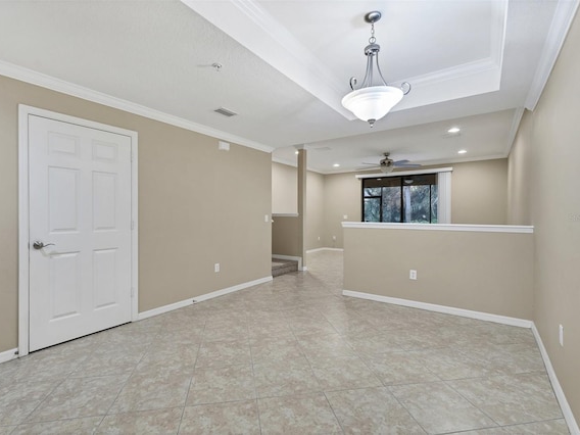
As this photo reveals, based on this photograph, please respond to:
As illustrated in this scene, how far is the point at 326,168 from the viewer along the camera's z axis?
9.21 metres

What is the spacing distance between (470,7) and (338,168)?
23.2ft

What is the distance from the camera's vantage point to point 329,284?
203 inches

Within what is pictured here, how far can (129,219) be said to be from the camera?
3.19 m

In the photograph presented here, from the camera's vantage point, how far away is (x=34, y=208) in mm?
2480

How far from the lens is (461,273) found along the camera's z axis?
3650mm

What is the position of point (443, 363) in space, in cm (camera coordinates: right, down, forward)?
(128, 122, 245)

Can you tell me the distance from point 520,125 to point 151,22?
499 centimetres

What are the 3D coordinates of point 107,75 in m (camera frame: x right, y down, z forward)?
(-1.64, -1.28, 2.51)

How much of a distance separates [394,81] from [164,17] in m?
2.55

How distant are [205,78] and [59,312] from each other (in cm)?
261

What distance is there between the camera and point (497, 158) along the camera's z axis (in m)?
7.41

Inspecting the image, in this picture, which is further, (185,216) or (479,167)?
(479,167)

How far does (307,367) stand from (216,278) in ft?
7.79

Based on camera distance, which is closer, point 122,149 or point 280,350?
point 280,350

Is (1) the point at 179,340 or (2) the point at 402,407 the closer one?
(2) the point at 402,407

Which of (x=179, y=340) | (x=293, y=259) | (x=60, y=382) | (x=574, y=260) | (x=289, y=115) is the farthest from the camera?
(x=293, y=259)

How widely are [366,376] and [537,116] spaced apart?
2.98 metres

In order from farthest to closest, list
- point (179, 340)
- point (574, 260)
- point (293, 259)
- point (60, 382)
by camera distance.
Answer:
point (293, 259) → point (179, 340) → point (60, 382) → point (574, 260)

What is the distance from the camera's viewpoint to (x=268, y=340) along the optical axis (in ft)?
9.33

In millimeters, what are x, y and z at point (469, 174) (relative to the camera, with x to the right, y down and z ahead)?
(4736, -1148, 7808)

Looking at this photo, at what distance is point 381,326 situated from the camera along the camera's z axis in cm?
324

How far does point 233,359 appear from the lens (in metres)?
2.45
